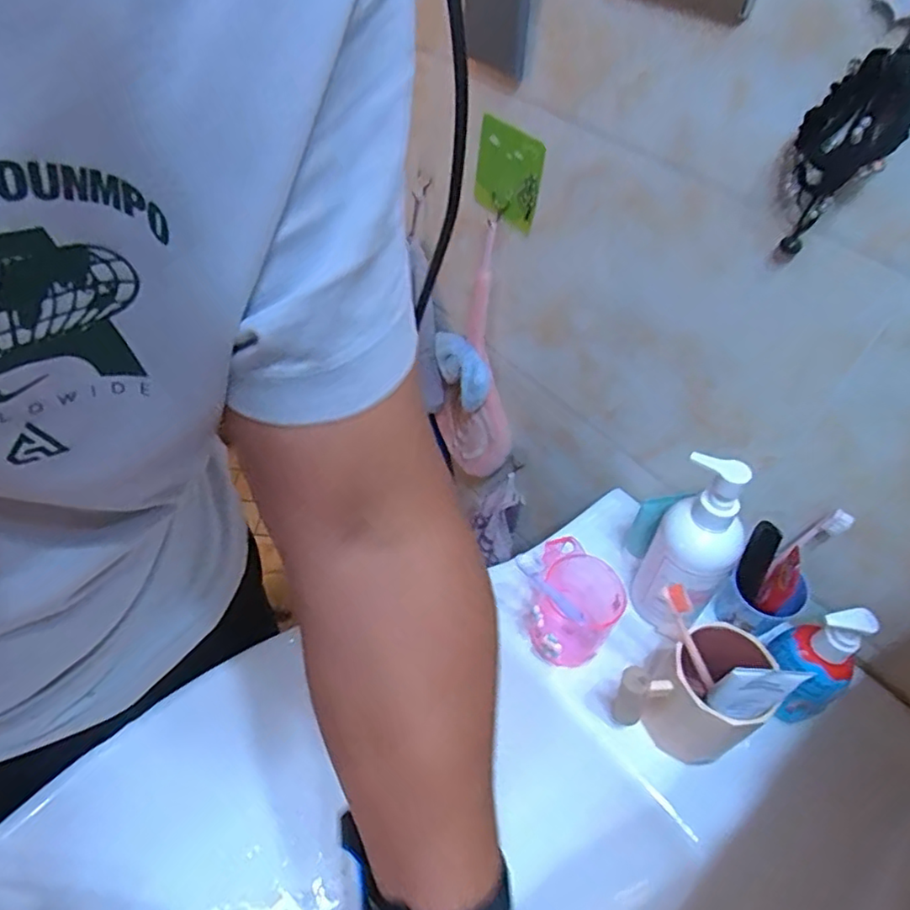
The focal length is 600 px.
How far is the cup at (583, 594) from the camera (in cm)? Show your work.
Opposite edges: (570, 536), (570, 668)
Real size ≈ 12.2 cm
Size in the image = 668 - 536 = 132 px
Depth = focal length × real size / size in the image = 600 × 12.2 / 132 = 55.5 cm
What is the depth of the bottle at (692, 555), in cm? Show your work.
Opposite edges: (738, 460), (656, 629)
Real size ≈ 16.7 cm
Size in the image = √((738 - 656)² + (629 - 460)²) = 188 px
Depth = focal length × real size / size in the image = 600 × 16.7 / 188 = 53.3 cm
